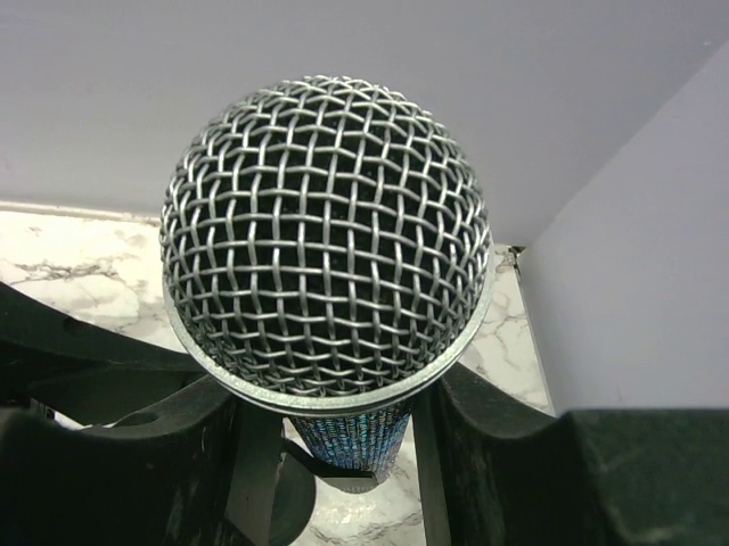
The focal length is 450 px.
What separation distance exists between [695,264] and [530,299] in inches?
9.49

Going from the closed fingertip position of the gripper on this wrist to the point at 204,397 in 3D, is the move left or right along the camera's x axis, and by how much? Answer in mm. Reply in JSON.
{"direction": "left", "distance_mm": 25}

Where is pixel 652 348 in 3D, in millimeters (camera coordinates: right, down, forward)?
(298, 77, 464)

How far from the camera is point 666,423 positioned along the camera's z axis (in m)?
0.034

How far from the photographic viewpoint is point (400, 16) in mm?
369

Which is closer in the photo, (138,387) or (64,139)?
(138,387)

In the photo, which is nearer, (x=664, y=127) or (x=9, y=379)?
(x=9, y=379)

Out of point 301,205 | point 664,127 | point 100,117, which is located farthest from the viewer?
point 664,127

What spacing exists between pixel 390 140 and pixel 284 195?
19mm

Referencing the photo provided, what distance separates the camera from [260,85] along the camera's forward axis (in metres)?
0.418

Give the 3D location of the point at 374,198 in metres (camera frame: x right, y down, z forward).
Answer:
(0.001, -0.012, 0.069)

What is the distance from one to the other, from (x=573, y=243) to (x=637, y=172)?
0.126 meters

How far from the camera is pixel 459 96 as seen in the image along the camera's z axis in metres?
0.443

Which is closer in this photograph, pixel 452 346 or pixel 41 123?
pixel 452 346

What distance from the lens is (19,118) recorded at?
0.431 metres

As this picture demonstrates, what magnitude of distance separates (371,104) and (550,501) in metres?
0.064

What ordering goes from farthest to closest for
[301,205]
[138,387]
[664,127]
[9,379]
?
1. [664,127]
2. [138,387]
3. [9,379]
4. [301,205]

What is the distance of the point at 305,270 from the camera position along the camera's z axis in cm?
6.7

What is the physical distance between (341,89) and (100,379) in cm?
14.3

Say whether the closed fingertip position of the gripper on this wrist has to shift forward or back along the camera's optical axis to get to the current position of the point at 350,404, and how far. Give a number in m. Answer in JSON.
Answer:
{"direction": "back", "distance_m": 0.075}

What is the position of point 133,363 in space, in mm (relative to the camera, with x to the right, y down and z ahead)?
(-86, 32, 163)

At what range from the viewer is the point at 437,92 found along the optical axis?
1.435 feet

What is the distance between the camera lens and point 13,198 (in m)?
0.525

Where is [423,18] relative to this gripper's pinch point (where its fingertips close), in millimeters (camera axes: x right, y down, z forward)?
(53, -235, 222)

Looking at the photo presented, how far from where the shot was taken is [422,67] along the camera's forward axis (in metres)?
0.412

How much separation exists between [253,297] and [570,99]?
19.05 inches

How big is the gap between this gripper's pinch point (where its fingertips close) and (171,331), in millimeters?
406
